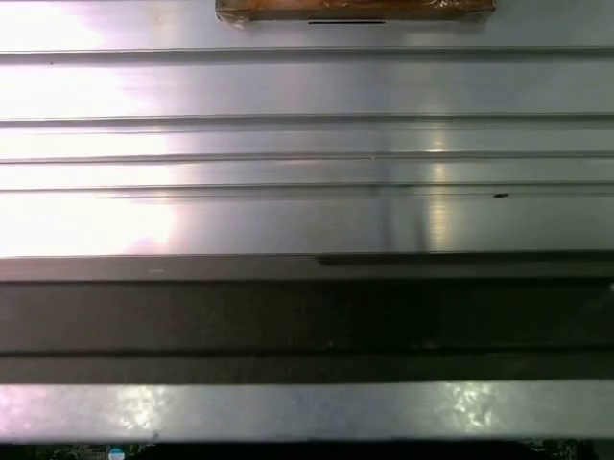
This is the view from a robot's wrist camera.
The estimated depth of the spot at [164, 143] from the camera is 22.3 centimeters.
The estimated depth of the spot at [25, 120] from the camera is 22.1 centimeters.
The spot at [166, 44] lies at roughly 21.9 centimeters from the camera.
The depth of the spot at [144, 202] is 22.9 centimeters.
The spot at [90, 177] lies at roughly 22.5 centimeters from the camera.
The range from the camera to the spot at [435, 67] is 22.3 centimeters.
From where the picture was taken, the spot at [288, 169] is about 22.6 centimeters away.
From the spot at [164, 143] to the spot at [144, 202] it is 3.8 centimeters.
